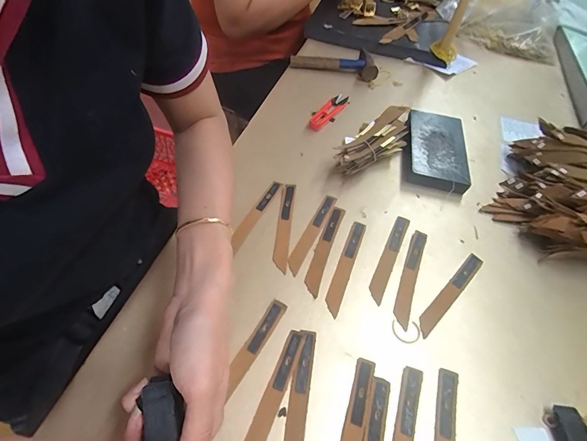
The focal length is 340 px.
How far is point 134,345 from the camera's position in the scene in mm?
313

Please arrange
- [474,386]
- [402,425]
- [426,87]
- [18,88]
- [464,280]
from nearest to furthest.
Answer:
[18,88] < [402,425] < [474,386] < [464,280] < [426,87]

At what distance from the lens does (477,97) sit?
0.665m

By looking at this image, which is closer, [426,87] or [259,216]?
[259,216]

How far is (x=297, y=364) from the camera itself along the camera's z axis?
321 millimetres

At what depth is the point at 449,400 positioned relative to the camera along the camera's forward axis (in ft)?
1.042

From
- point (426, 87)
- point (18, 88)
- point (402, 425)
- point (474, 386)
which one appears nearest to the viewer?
point (18, 88)

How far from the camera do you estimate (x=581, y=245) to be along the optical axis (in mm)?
404

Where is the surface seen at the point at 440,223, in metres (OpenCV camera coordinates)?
(0.187, 0.004, 0.451)

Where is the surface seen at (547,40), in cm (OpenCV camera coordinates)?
(52.9, -37.6, 75.1)

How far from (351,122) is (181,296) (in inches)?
16.54

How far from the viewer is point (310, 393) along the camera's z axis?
308 mm

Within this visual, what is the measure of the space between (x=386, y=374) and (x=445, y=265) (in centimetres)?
15.7

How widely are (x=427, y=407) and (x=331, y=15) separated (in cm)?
76.4

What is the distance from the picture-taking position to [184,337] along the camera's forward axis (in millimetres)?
217

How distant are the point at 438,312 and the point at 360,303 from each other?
3.26 inches

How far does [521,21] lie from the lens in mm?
759

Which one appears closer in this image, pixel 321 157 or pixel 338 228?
pixel 338 228

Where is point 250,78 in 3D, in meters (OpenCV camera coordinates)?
(-0.117, -0.378, 0.900)

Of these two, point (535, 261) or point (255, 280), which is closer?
point (255, 280)

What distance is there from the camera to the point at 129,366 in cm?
30.3

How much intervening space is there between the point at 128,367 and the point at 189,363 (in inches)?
5.29

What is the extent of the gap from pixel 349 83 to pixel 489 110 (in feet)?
0.825
